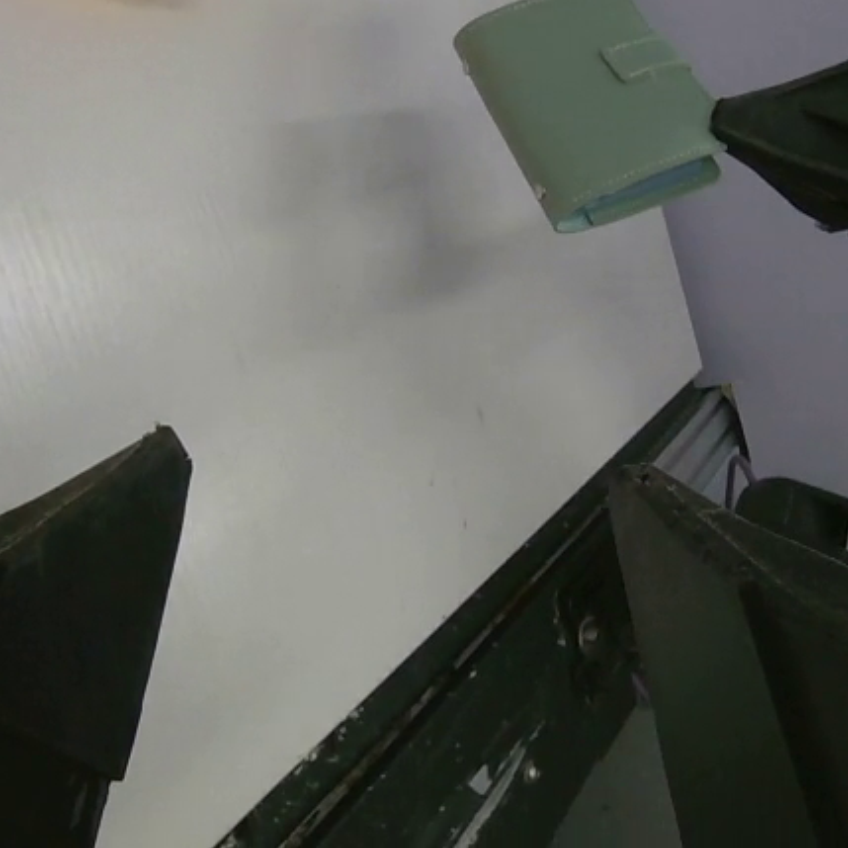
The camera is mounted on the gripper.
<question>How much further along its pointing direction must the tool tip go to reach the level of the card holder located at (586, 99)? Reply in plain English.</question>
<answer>In the gripper's forward direction, the gap from the tips to the card holder located at (586, 99) measures 20.5cm.</answer>
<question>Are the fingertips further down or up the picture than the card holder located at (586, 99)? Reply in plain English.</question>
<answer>The fingertips are further down in the picture.</answer>
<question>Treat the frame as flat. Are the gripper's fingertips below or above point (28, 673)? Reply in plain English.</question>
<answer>The gripper's fingertips appear above point (28, 673) in the frame.</answer>
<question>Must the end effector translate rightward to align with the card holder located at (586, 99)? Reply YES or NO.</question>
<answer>YES</answer>
